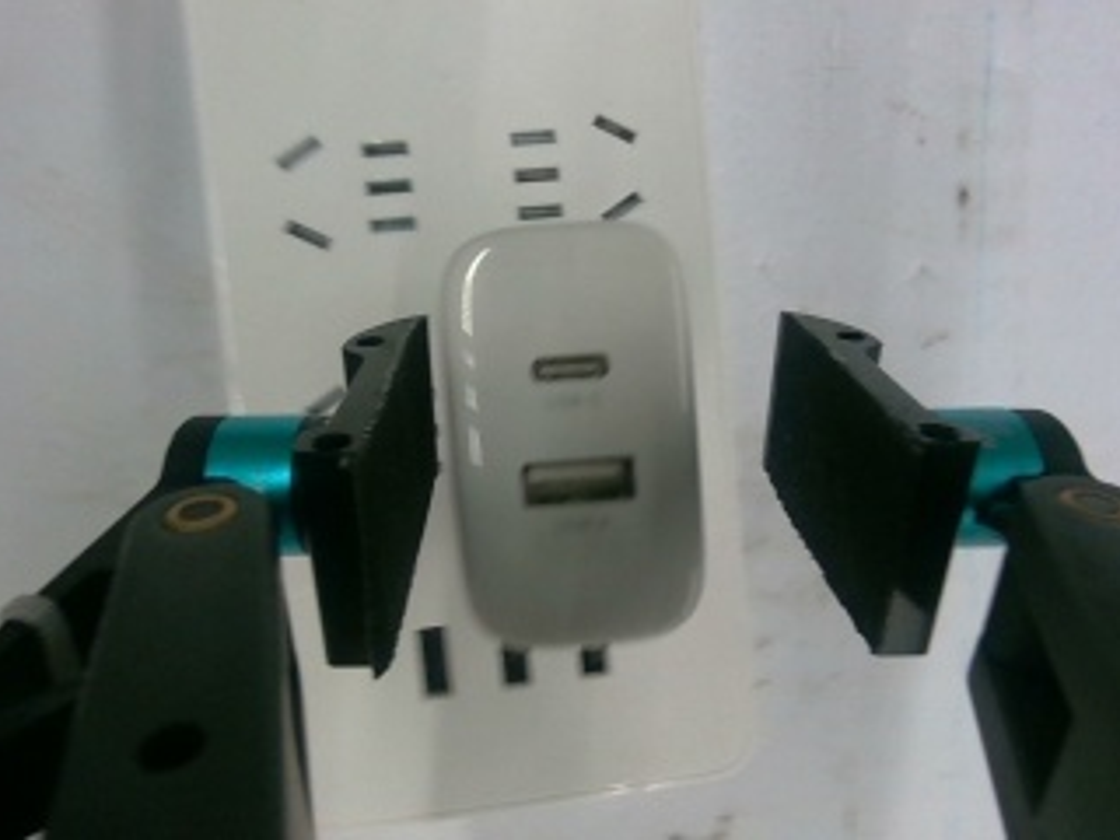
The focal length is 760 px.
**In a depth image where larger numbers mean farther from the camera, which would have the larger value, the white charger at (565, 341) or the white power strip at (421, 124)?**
the white power strip

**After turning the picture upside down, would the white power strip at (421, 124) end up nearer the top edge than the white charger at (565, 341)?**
no

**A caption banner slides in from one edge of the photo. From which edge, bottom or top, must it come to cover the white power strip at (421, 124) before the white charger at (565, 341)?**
top

